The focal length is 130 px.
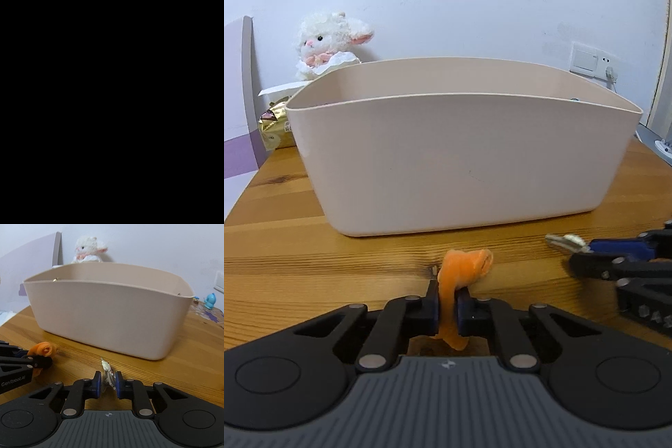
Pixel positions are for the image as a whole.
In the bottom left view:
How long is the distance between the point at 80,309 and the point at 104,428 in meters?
0.15

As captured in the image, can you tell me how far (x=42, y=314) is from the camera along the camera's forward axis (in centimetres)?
21.4

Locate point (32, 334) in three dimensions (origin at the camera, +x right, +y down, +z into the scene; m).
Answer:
(-0.182, -0.006, 0.255)

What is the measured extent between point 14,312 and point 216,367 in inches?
51.00

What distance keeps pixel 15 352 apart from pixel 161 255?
603mm

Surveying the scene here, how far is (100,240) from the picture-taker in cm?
49.5

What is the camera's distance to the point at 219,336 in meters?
0.28

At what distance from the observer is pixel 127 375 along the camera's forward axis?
7.26 inches

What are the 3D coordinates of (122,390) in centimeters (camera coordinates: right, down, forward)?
(0.9, 4.3, 9.5)

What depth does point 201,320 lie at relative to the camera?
340 millimetres

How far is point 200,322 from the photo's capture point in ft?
1.07

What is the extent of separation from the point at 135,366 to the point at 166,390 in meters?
0.12

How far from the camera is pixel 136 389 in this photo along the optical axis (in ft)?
0.27

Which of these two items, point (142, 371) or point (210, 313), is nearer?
point (142, 371)

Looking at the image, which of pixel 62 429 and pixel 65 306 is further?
pixel 65 306

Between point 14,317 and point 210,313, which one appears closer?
point 14,317

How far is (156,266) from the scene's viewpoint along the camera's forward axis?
495 mm

